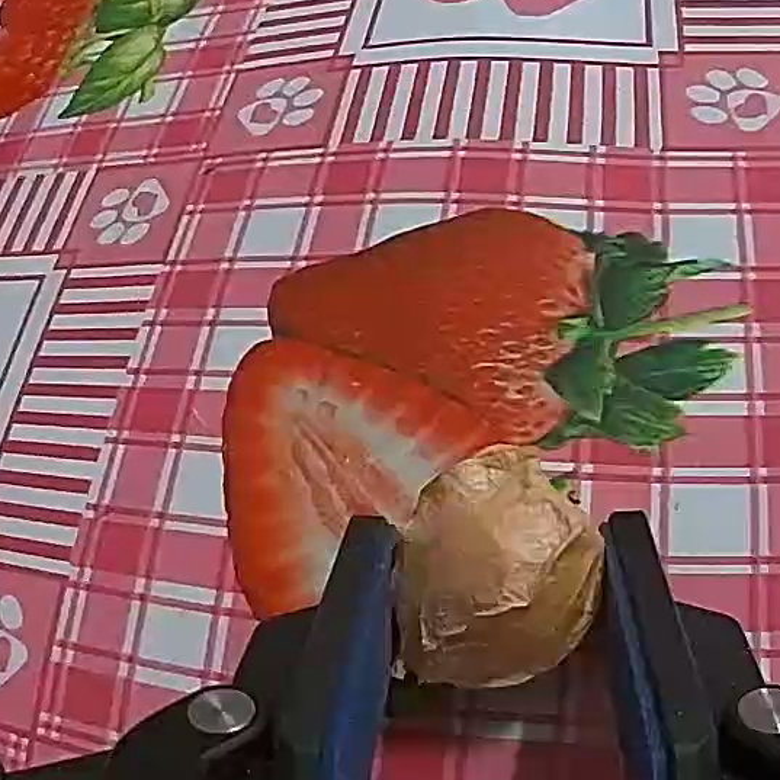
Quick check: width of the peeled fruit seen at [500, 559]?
It's about 2.4 cm across.

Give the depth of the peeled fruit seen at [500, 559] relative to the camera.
Around 9.8 cm.

